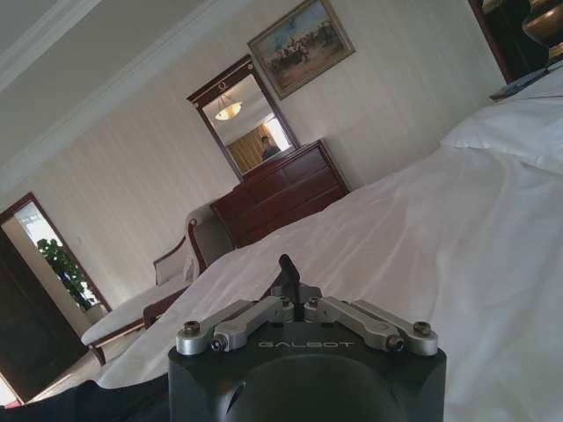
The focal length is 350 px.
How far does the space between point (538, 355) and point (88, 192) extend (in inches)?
172.12

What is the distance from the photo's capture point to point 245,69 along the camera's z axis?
323.9 cm

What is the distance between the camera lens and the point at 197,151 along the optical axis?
3573mm

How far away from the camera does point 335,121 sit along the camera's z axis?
325.4 centimetres

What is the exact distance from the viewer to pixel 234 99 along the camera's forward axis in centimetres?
333.7

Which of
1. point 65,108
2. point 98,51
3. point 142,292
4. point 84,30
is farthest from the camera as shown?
point 142,292

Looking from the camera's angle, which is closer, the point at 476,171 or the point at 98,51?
the point at 476,171

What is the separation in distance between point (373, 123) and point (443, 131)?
62.5 cm

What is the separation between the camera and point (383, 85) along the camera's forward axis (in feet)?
10.169

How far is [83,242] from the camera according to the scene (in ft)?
13.495

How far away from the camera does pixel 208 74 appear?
11.021 feet

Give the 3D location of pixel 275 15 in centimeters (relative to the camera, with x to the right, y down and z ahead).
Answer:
(-1.5, -181.2, 311.7)

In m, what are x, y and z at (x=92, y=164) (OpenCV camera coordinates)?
(-2.070, -0.550, 3.839)

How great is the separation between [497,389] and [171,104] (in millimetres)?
3679

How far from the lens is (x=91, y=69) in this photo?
312.4cm

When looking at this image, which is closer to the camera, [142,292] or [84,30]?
[84,30]

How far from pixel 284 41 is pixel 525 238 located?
3.160 m

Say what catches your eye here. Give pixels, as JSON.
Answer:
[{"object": "shirt", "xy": [78, 403]}]
